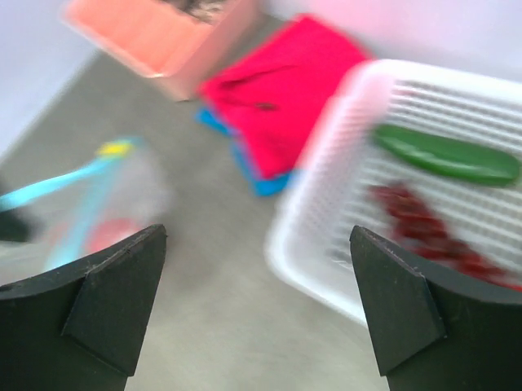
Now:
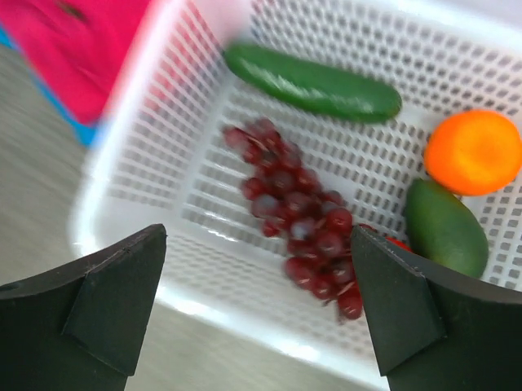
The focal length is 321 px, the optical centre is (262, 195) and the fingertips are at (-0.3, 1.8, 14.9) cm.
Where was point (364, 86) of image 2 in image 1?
[491, 156]
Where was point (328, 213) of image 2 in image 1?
[458, 255]
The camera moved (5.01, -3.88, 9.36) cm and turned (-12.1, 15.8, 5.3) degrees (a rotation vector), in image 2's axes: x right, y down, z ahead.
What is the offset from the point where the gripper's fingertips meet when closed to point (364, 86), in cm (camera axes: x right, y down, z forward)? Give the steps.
Same point in image 1: (491, 156)
Lens distortion: small, but the parallax is too slight for a reliable depth
Estimated depth ~ 28.7 cm
Right of the camera = (x - centre x) * depth / focal length = (364 - 262) * 28.7 / 321 = 9.1 cm
Down from the camera = (y - centre y) * depth / focal length = (86 - 195) * 28.7 / 321 = -9.7 cm
From the fingertips = (right, down, depth) - fingertips = (9.1, -9.7, 28.7) - (-0.3, 1.8, 14.9) = (9.4, -11.5, 13.8) cm
Between the fingers? no
